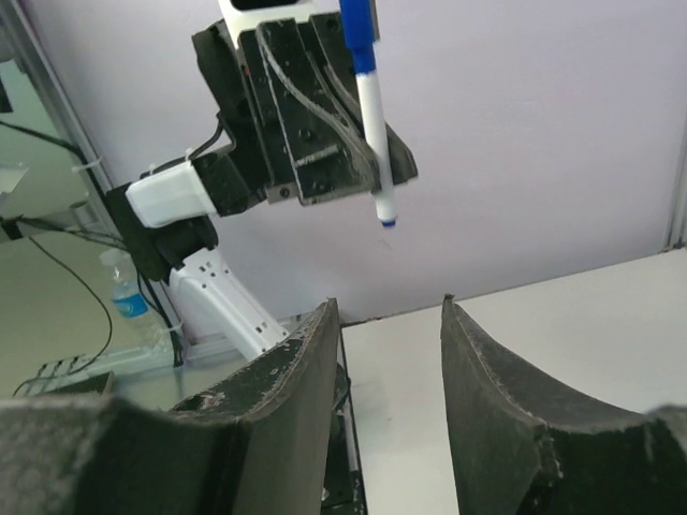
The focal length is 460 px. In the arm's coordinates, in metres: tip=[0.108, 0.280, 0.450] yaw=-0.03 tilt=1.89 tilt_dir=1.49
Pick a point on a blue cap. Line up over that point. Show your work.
Blue cap: pixel (361, 26)
Spot straight below the gripper: below the picture
Offset right in the picture ≈ 0.001 m
Offset up in the picture ≈ 0.081 m
Picture right, in the arm's axes = (cos(yaw), sin(yaw)) = (cos(-0.03), sin(-0.03)) = (1.000, -0.030)
Picture up, in the arm's axes = (-sin(yaw), cos(yaw)) = (0.030, 1.000)
Move = offset right * picture right + offset up * picture up = 0.001 * (1.000, -0.030) + 0.081 * (0.030, 1.000) = (0.003, 0.081) m
Target = tip + move = (0.108, 0.280) + (0.003, 0.081) = (0.111, 0.361) m
Distance to move = sqrt(0.003^2 + 0.081^2) = 0.081 m
Lined up before moving (within 0.02 m)? 0.081 >= 0.02, so no
